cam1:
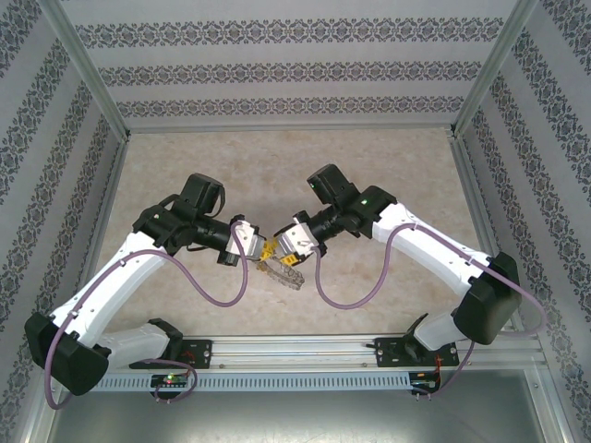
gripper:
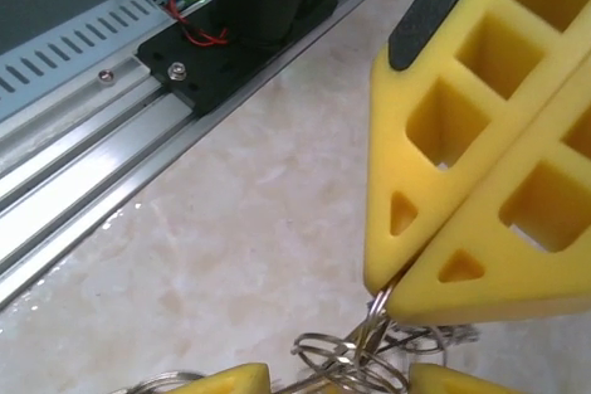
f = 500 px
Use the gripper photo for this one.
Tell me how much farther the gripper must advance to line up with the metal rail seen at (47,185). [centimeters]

21.2 centimetres

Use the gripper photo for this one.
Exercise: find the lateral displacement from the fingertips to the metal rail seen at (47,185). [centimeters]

left by 18.0 centimetres

